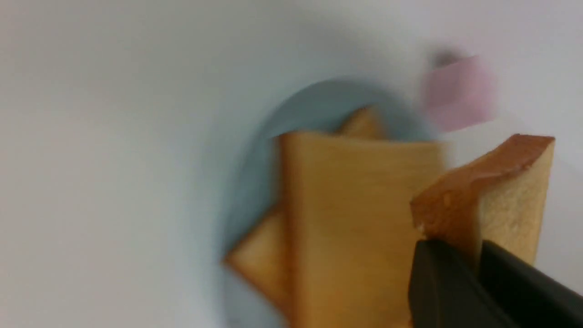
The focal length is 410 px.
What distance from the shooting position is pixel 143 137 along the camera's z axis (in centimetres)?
18.2

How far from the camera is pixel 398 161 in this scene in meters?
0.229

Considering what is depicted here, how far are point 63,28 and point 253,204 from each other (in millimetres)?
111

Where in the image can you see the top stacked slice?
(517,191)

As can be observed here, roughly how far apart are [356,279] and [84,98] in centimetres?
14.5

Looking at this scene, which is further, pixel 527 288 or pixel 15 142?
pixel 15 142

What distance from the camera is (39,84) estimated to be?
16.0cm

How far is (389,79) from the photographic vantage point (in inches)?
11.53

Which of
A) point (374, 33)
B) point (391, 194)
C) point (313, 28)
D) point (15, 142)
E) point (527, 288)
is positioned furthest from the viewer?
point (374, 33)

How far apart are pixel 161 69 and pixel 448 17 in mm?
237

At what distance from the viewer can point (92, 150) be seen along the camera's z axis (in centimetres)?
16.9

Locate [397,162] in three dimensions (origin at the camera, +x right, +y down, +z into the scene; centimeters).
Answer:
(5.8, -0.4, 22.8)

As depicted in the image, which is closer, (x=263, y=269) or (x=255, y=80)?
(x=263, y=269)

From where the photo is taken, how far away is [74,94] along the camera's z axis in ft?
0.548

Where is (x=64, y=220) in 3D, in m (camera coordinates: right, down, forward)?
(-0.089, 0.020, 0.160)

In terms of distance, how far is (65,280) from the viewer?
158 mm

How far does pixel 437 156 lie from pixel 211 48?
145mm

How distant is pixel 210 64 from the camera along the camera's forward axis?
207 millimetres
